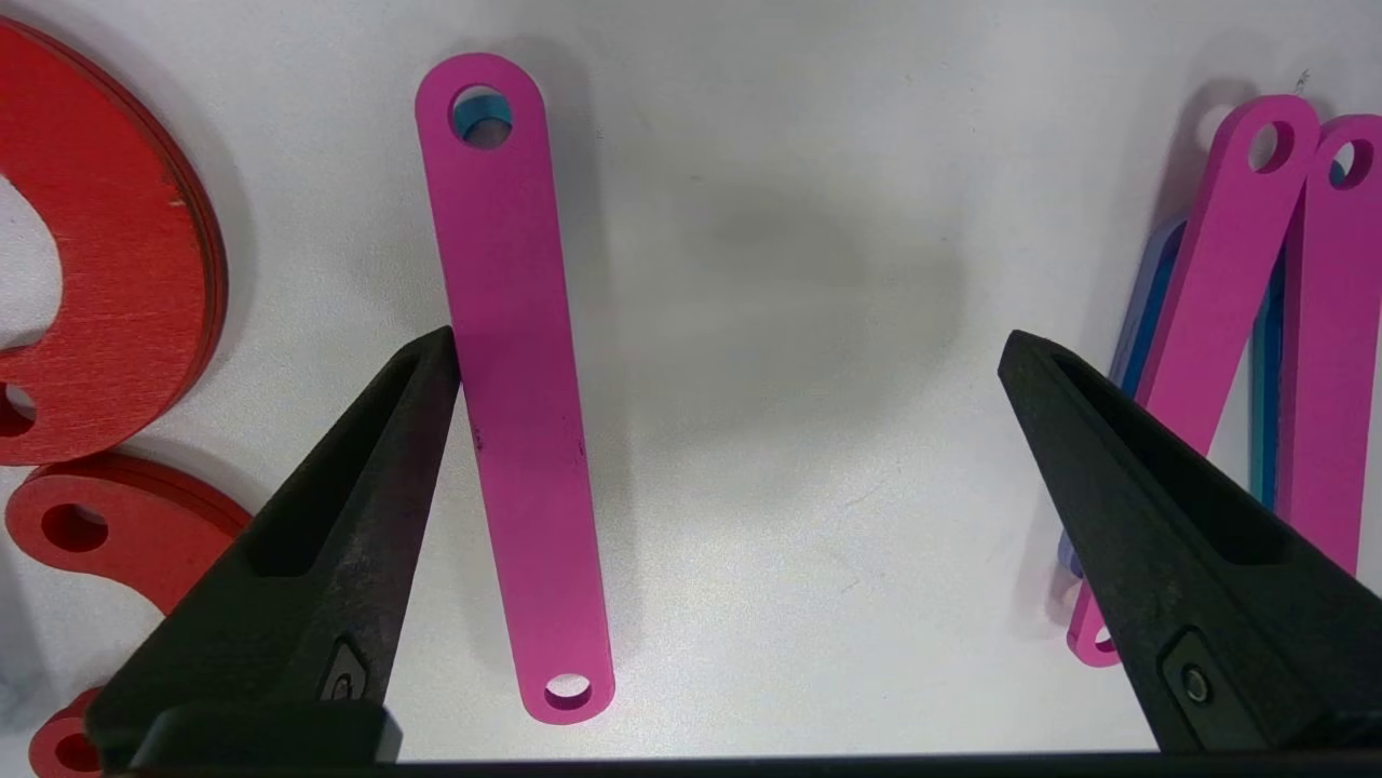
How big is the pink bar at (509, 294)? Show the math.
Physical span ≈ 13.0 cm
Edge pixels: (471, 54), (578, 721)
Apparent span = sqrt((578 - 471)^2 + (721 - 54)^2) = 676 px
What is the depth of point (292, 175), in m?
0.12
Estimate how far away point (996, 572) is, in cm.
16.9
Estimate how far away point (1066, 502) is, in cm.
10.2
